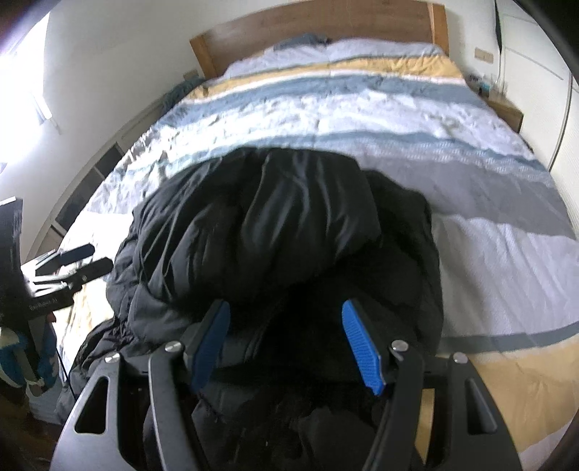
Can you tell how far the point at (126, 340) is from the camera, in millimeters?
Somewhere near 248 mm.
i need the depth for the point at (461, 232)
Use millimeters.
253 mm.
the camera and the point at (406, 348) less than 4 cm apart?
no
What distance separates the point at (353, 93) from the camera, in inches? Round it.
I'd say 24 in.
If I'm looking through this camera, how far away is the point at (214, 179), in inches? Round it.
Roughly 8 in from the viewpoint.
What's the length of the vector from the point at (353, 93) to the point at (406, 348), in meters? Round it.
Looks like 0.81 m.
